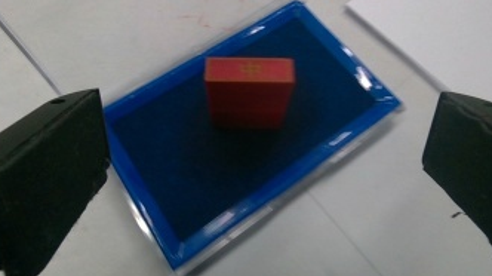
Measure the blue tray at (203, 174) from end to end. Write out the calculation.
Actual span ≈ 13.1 cm
Endpoints: (132, 201), (336, 41)
Span in pixels = sqrt((336 - 132)^2 + (201 - 41)^2) = 259 px
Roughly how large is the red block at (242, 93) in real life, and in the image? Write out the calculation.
Actual span ≈ 3.3 cm
Endpoints: (208, 93), (291, 93)
Span in pixels = 291 - 208 = 83 px
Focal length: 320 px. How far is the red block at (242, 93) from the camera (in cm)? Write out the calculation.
Depth = focal length * actual span / span in pixels = 320 * 3.3 / 83 = 12.7 cm
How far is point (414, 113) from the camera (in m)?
0.175
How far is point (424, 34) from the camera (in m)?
0.193
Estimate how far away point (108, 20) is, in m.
0.196
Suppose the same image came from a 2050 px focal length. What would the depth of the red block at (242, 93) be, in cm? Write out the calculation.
Depth = focal length * actual span / span in pixels = 2050 * 3.3 / 83 = 81.5 cm
